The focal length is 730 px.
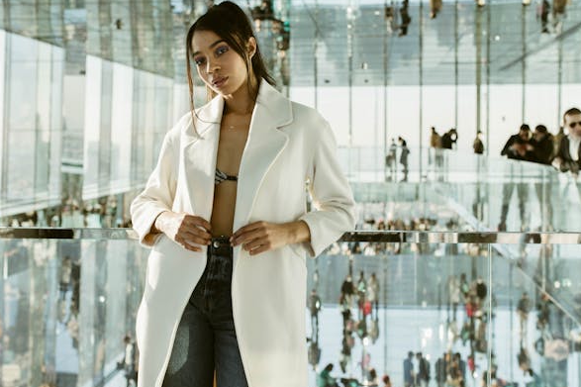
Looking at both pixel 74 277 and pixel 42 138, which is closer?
pixel 74 277

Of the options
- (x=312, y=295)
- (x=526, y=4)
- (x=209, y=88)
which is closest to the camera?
(x=209, y=88)

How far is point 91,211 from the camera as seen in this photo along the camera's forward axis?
12718mm

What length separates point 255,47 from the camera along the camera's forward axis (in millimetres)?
1598

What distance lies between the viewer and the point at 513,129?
486 inches

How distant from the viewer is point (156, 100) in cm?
1310

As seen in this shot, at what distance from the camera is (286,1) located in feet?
40.8

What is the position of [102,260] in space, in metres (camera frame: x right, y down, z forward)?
(-1.13, 0.40, 4.44)

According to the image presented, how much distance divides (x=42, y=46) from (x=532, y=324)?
37.3 feet

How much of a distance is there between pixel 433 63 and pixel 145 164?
5439mm

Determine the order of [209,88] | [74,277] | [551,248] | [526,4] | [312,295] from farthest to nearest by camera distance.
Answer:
[526,4]
[551,248]
[74,277]
[312,295]
[209,88]

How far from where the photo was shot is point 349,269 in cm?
955

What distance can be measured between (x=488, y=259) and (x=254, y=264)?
1.25 m

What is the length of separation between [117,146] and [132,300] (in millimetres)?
10055

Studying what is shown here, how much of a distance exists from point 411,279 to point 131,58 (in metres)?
6.53

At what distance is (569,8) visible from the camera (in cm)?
1197

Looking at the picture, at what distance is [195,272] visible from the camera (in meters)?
1.50

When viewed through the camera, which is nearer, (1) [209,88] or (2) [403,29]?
(1) [209,88]

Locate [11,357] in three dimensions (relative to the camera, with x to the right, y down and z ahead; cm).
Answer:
(-120, 71, 321)

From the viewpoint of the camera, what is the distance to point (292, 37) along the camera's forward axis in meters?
12.5

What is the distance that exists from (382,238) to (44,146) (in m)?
11.1

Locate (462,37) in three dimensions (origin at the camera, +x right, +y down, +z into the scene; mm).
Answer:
(2918, -2648, 12263)

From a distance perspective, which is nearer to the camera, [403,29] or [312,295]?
[312,295]
